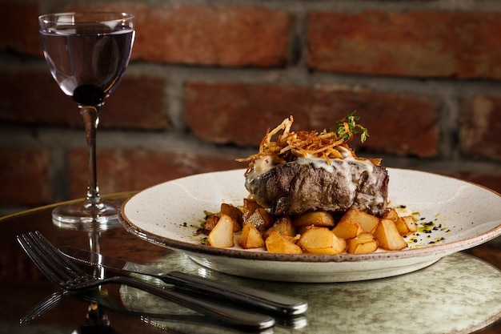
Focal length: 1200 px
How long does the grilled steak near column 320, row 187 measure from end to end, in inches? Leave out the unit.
3.8

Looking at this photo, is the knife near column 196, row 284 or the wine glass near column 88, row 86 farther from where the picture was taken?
wine glass

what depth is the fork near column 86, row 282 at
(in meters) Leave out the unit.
0.731

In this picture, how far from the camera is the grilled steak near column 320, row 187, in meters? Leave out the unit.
0.814

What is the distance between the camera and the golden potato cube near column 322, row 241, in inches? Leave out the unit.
29.1

